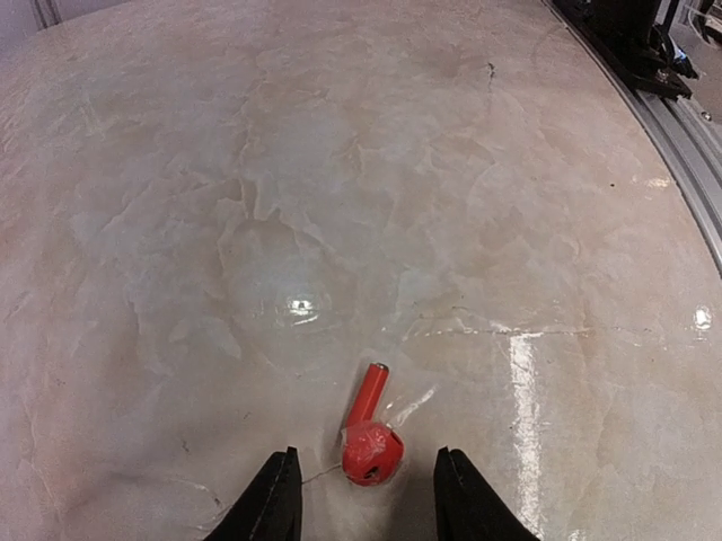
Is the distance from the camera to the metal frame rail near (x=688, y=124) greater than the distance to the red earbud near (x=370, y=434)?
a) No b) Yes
b
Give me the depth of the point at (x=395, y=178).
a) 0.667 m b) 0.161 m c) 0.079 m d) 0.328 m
b
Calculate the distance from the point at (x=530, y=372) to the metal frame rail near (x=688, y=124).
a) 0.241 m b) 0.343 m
a
